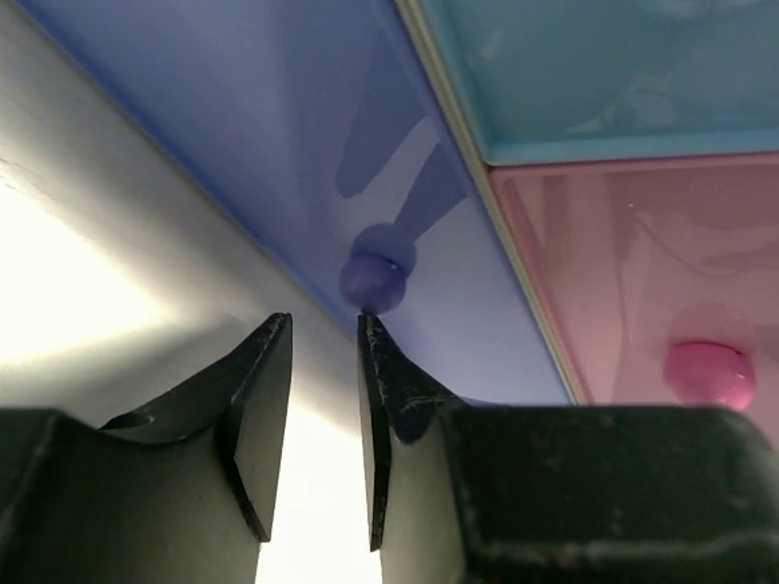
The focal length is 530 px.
Robot, how far are your fingertips from the pink-topped block at (650, 257)? Measure in centimeters. No need to be exact. Tell me briefly.
Answer:
Measured from the fingertips, the pink-topped block at (650, 257) is 8 centimeters away.
